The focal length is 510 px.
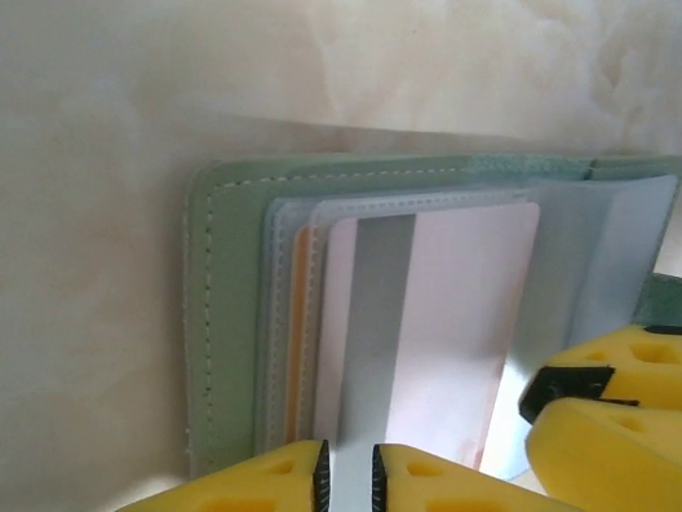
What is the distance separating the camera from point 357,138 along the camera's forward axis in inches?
3.57

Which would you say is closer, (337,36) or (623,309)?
(337,36)

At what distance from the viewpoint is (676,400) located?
0.107 m

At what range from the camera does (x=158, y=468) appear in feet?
0.291

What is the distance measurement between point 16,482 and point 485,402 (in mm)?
96

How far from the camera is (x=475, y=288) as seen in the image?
10.5cm

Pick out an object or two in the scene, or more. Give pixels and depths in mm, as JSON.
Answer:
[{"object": "pinkish credit card", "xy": [447, 329], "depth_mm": 103}]

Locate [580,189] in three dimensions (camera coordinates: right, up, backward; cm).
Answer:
(5.6, 1.5, -11.8)

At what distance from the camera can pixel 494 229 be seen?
0.335 feet

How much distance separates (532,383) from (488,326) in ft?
0.056

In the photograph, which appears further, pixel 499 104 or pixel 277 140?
pixel 499 104

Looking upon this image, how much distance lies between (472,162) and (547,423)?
0.054m

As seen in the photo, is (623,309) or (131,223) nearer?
(131,223)

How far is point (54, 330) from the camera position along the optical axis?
0.071 meters

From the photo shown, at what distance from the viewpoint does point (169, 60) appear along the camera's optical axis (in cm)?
6.9

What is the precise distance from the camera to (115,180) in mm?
70

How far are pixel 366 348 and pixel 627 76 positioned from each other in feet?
0.342

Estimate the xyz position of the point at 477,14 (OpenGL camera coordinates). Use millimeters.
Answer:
(26, 45, -97)
